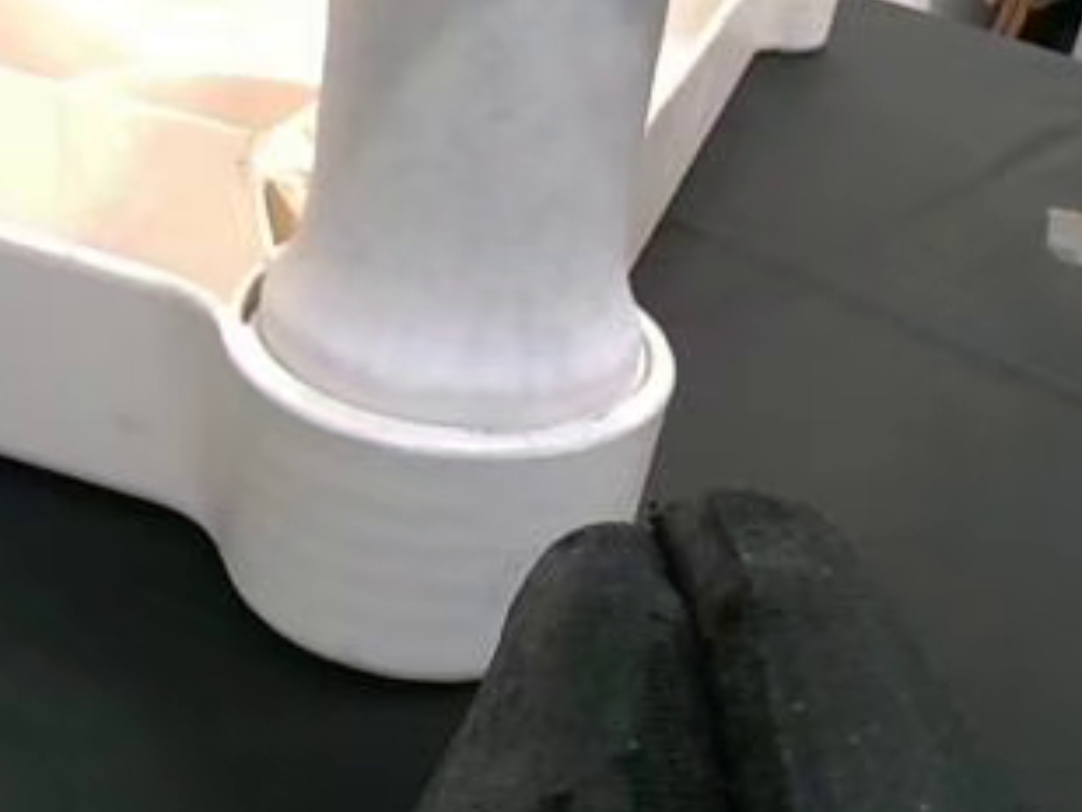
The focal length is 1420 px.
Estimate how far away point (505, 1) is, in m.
0.154
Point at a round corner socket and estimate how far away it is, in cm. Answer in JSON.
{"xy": [383, 537], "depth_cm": 18.4}
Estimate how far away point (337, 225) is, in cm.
17.5
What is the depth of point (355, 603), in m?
0.190
